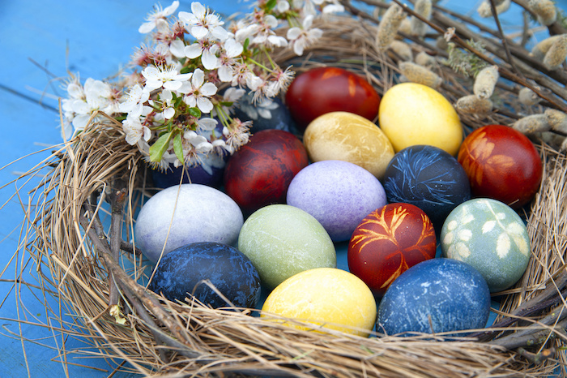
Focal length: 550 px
Give the true size of the navy blue egg near (435, 299) along its longest axis.
=> 51 millimetres
Give the true size of the light purple marbled egg near (187, 219) along its longest axis.
=> 58 millimetres
Give the true size of the bright yellow egg near (325, 300) along its longest axis.
=> 50 millimetres
What's the minimum gripper opening that fits around the purple egg near (336, 195)?
=> 44 millimetres
Depth of the purple egg near (336, 195) from the viewer?
=> 310 millimetres
distance the light purple marbled egg near (187, 219) and the navy blue egg near (435, 299)
=> 133 millimetres
what depth is the bright yellow egg near (325, 300) at
=> 252 millimetres
